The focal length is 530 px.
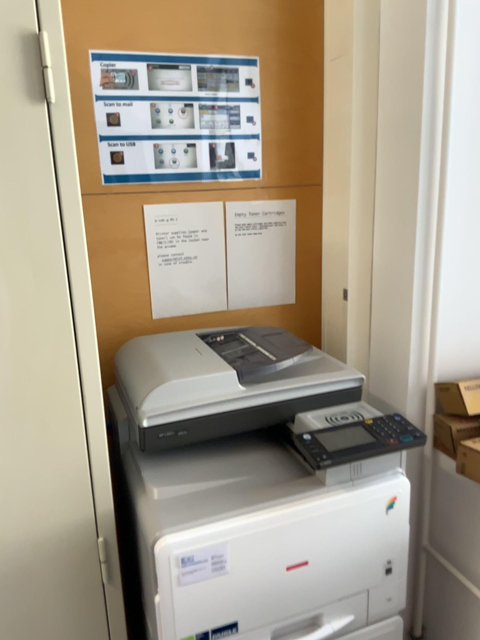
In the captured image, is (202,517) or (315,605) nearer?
(202,517)

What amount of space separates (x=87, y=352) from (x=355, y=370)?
72cm

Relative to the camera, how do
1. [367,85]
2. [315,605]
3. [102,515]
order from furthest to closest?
[367,85] → [315,605] → [102,515]

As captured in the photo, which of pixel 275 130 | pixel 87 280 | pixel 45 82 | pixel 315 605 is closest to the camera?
pixel 45 82

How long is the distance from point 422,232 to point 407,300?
0.16 meters

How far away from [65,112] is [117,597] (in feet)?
2.73

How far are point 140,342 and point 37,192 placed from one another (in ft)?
1.58

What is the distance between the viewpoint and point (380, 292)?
1.29 meters

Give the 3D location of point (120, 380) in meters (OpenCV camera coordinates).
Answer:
(-0.25, 0.14, 1.12)

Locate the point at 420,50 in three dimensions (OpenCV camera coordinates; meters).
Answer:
(0.37, -0.54, 1.08)

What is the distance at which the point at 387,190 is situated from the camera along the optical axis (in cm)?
122

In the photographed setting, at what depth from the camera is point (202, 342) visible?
120 centimetres

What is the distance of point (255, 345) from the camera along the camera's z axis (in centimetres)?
117

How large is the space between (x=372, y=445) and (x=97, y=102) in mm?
970

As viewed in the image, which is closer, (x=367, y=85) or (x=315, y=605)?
(x=315, y=605)

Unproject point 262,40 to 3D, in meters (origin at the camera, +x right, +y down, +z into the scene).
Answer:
(0.06, -0.70, 1.35)

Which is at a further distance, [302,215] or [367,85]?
[302,215]

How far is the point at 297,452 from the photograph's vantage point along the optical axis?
1.07 m

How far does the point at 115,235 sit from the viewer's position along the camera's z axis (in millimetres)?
1323

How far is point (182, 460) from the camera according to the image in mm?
1052

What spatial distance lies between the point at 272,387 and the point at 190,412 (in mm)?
174

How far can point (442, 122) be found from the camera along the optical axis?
43.3 inches

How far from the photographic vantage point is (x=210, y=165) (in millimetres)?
1365
